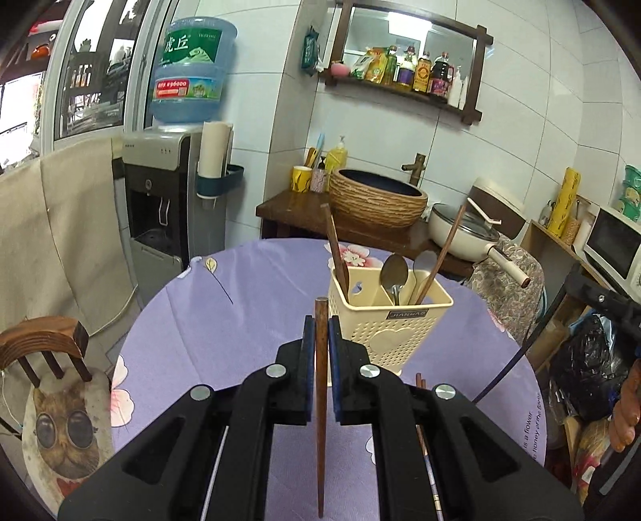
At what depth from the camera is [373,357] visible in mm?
287

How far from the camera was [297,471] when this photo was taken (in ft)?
0.634

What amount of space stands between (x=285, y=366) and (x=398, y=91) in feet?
3.673

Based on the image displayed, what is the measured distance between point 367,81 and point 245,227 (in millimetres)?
811

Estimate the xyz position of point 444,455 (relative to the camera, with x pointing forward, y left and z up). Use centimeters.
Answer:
(4.3, -3.3, -5.2)

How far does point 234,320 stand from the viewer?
0.369 metres

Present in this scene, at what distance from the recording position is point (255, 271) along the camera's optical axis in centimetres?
48.3

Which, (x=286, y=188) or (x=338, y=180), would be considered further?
(x=286, y=188)

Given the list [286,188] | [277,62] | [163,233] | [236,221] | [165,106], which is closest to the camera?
[165,106]

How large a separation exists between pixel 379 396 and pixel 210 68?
2.812 ft

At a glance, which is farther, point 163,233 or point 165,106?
point 163,233

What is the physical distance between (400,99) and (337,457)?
1.230 meters

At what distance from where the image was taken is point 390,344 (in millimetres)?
273

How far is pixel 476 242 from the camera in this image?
67.2cm

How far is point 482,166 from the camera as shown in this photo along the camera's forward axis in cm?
94.2

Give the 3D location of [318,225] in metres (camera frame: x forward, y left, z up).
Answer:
(0.793, 0.007, 0.110)

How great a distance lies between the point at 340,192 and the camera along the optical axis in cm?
81.1

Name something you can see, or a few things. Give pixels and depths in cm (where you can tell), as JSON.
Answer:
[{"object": "cream pot", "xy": [461, 237], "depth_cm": 69.0}, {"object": "brown wooden chopstick", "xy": [321, 401]}, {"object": "microwave", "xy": [613, 245]}, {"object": "woven-look basin", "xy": [377, 200], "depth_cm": 74.5}, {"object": "blue bottle", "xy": [190, 68], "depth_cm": 48.9}, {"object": "wooden chair", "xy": [44, 345]}]
